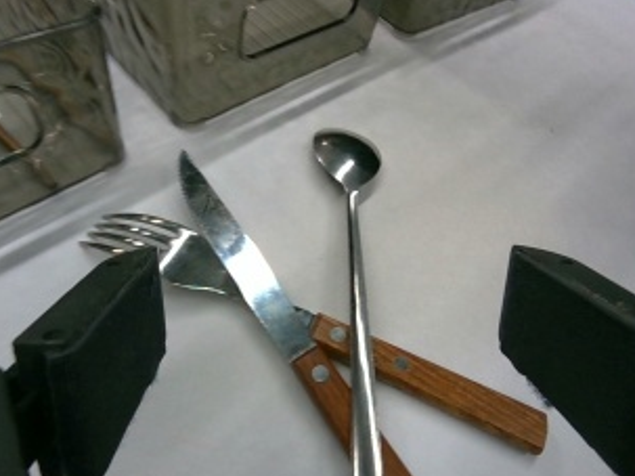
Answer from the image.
[request] Can you tell how far the spoon @ (351, 160) is from the camera, in cm? Answer in JSON.
[reply] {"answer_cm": 24}
[request] What depth would a depth sensor at the camera report for point (304, 107), in cm? Answer in JSON.
[reply] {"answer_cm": 26}
[request] How far are the spoon @ (351, 160) and the knife @ (235, 263) from each other, in cm? Answer in JSON.
[reply] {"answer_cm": 9}
[request] From where this photo was taken, how far away is point (392, 9), in cm? Answer in JSON.
[reply] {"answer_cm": 32}
[request] How far is point (401, 380) from me, looking through this camera, in cm? Answer in JSON.
[reply] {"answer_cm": 18}
[request] Could you figure out which of point (353, 401) and point (330, 66) is farther away? Answer in JSON.
[reply] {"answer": "point (330, 66)"}
[request] Does point (101, 409) fall at a range of less than 4 cm from the camera? Answer in JSON.
[reply] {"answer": false}
